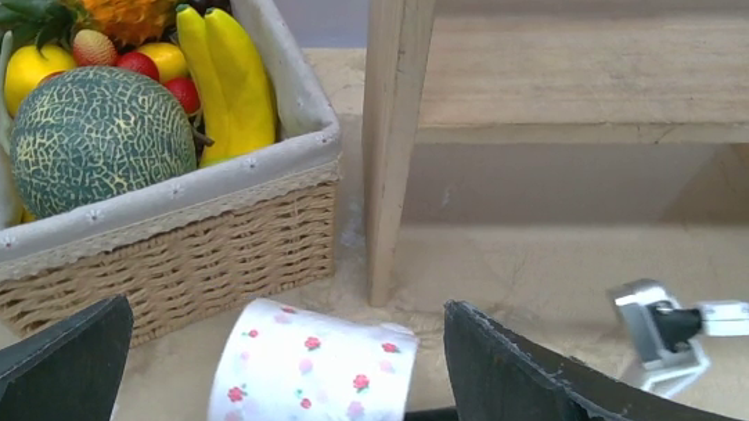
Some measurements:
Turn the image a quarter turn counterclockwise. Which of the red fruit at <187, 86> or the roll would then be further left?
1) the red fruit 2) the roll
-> 1) the red fruit
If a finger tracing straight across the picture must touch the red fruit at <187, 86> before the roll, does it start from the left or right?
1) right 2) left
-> 2) left
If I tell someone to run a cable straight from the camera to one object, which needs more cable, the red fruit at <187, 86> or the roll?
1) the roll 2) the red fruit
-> 2) the red fruit
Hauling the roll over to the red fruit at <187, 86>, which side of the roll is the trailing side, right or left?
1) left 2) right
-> 2) right
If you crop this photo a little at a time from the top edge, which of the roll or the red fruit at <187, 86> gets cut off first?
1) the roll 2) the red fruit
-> 2) the red fruit
